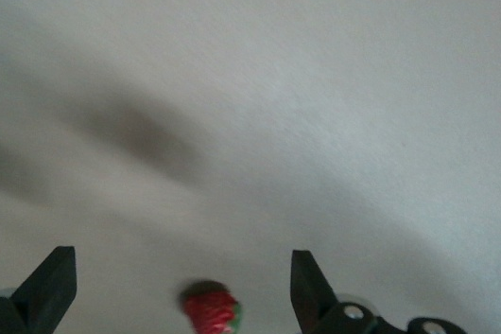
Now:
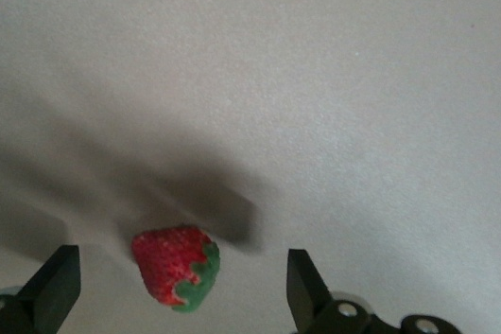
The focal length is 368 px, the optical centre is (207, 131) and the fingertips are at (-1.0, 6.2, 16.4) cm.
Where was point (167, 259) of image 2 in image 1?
[210, 319]
